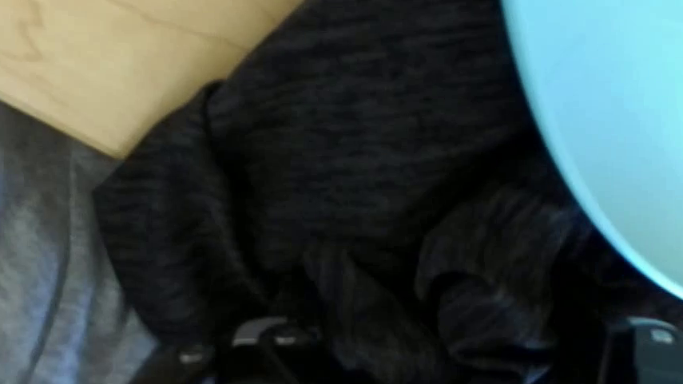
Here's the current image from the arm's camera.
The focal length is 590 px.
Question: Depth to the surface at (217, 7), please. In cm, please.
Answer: roughly 13.9 cm

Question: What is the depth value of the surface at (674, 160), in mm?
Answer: roughly 148 mm

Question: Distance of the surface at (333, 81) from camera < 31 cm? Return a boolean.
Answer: true

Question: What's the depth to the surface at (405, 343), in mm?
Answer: roughly 130 mm

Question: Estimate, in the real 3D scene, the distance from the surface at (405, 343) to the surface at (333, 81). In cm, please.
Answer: roughly 6.1 cm

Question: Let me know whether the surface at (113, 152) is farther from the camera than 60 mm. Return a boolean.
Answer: true

